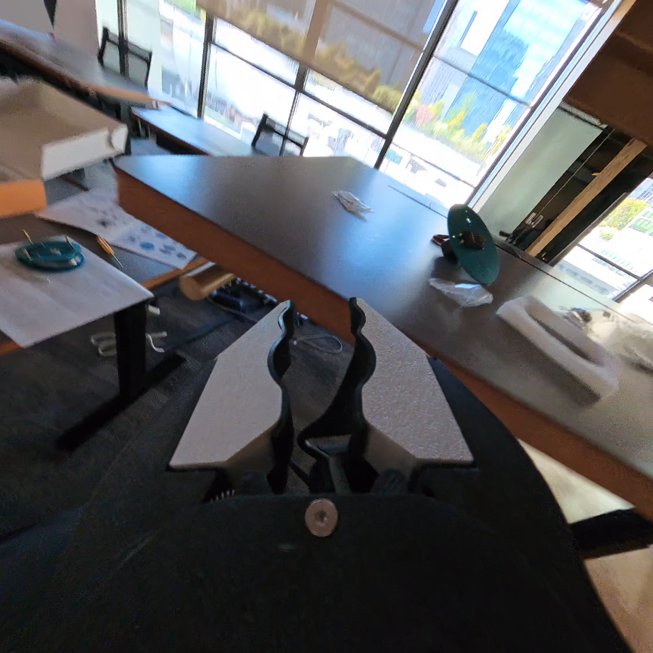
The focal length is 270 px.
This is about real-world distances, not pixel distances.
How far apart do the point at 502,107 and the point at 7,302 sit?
13.046ft

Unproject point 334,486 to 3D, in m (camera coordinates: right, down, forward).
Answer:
(0.022, 0.423, 0.726)

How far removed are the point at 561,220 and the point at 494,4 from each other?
2018mm

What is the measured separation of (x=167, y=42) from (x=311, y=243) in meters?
5.041

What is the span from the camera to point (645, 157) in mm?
2354

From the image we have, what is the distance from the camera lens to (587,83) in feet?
7.437

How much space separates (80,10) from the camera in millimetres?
2997

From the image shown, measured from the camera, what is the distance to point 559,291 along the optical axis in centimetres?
55.1

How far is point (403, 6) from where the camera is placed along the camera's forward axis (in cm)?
262.5

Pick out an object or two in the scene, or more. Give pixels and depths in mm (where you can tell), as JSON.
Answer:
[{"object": "dark desk", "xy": [282, 212], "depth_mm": 285}, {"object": "clear bag", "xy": [459, 291]}, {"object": "green disc", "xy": [473, 244], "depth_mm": 388}, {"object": "blue assembly", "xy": [49, 254], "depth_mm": 664}]

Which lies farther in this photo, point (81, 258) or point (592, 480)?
point (81, 258)

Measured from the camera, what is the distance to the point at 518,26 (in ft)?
8.140

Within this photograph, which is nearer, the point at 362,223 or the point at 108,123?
the point at 362,223

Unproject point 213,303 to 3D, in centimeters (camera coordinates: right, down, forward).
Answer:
(-78.2, -16.1, 189.4)

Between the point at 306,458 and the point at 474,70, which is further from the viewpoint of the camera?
the point at 474,70

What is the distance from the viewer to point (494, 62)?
2645mm

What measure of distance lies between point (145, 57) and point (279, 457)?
11.161ft

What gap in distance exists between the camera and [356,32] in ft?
9.232
